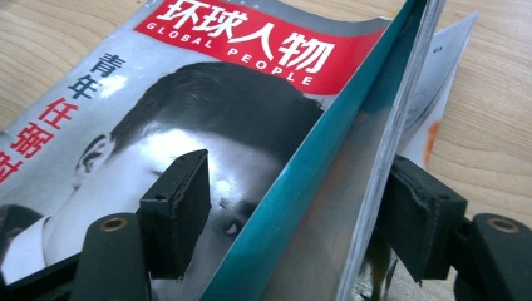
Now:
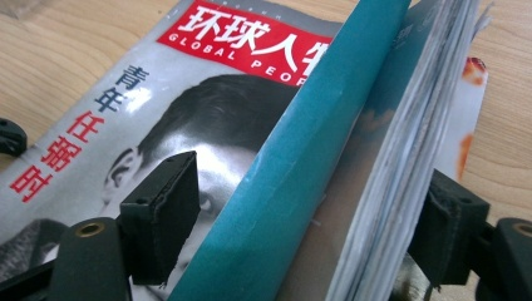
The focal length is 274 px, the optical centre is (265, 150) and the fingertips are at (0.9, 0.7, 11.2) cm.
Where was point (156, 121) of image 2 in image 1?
[130, 107]
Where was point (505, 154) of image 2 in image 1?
[468, 138]
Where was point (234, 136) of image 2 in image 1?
[207, 121]
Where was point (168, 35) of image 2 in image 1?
[146, 24]
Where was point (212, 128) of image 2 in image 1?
[186, 114]
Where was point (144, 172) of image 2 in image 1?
[117, 158]
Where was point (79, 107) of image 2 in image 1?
[52, 94]
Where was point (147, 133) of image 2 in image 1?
[121, 119]
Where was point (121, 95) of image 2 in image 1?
[96, 83]
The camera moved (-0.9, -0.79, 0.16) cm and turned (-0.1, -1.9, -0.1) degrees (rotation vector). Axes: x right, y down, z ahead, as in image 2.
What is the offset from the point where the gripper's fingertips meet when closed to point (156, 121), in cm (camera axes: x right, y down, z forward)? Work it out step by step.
Same point in image 1: (130, 107)
Lens distortion: small
Without the rotation = (130, 107) rotated by (0.1, 1.9, 0.1) degrees = (141, 107)
Parallax in x = 141 − 156 = -15 px
Pixels from centre = 141 − 265 = -124 px
Depth = (focal length × move right − pixels from centre × move ahead) / parallax = (274 × (-0.9) − (-124) × 0.16) / (-15) = (-246.6 − (-19.84)) / (-15) = -226.76 / (-15) = 15.1 cm
Right of the camera = (x − centre x) × depth / focal length = (156 − 265) × 15.1 / 274 = -6.0 cm
Down from the camera = (y − centre y) × depth / focal length = (121 − 150) × 15.1 / 274 = -1.6 cm
From the fingertips = (right, down, depth) − fingertips = (-6.0, -1.6, 15.1) − (0.9, 0.7, 11.2) = (-6.9, -2.3, 3.9) cm
Would the fingertips close on that exact spot? no
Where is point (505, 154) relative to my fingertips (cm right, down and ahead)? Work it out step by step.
Same point in image 1: (468, 138)
Lens distortion: small
Without the rotation = (468, 138) rotated by (0.1, 1.9, 0.1) degrees = (482, 138)
Parallax in x = 482 − 505 = -23 px
Pixels from centre = 482 − 265 = 217 px
Depth = (focal length × move right − pixels from centre × move ahead) / parallax = (274 × (-0.9) − 217 × 0.16) / (-23) = (-246.6 − 34.72) / (-23) = -281.32 / (-23) = 12.2 cm
Right of the camera = (x − centre x) × depth / focal length = (505 − 265) × 12.2 / 274 = 10.7 cm
Down from the camera = (y − centre y) × depth / focal length = (154 − 150) × 12.2 / 274 = 0.2 cm
From the fingertips = (right, down, depth) − fingertips = (10.7, 0.2, 12.2) − (0.9, 0.7, 11.2) = (9.8, -0.5, 1.0) cm
Would the fingertips close on that exact spot? no
